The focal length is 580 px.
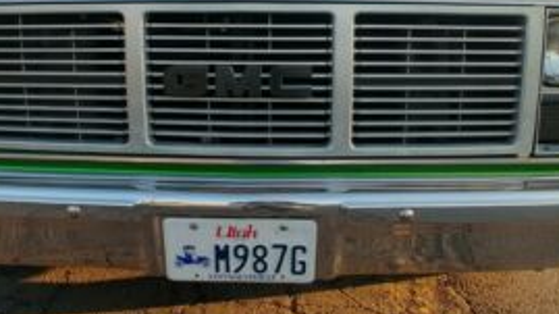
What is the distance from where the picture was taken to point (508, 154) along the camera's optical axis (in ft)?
6.17

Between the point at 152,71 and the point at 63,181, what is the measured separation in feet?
1.43

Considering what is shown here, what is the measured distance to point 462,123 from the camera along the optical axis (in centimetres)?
185

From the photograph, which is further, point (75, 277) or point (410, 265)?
point (75, 277)

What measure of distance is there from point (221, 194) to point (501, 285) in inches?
64.4

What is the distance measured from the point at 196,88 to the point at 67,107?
449 mm

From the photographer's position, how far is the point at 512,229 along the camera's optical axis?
173cm

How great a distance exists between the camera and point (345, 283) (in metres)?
2.61

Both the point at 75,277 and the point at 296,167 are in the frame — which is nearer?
the point at 296,167

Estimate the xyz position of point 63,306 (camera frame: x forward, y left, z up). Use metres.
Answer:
(2.40, 0.90, -0.61)

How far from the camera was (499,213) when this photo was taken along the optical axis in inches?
67.3

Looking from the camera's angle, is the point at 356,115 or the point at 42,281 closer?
the point at 356,115

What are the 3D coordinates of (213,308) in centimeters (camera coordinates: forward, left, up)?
(239, 28, -61)

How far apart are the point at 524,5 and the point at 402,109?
19.2 inches

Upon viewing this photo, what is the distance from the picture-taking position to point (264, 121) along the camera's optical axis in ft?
5.91

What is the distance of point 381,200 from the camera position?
1677 millimetres

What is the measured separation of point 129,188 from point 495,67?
1201 millimetres

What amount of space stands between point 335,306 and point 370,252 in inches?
30.4

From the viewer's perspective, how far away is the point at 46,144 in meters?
1.86

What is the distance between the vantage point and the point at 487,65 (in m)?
1.83

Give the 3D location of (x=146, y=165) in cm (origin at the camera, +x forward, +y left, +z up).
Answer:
(184, 43, -2)
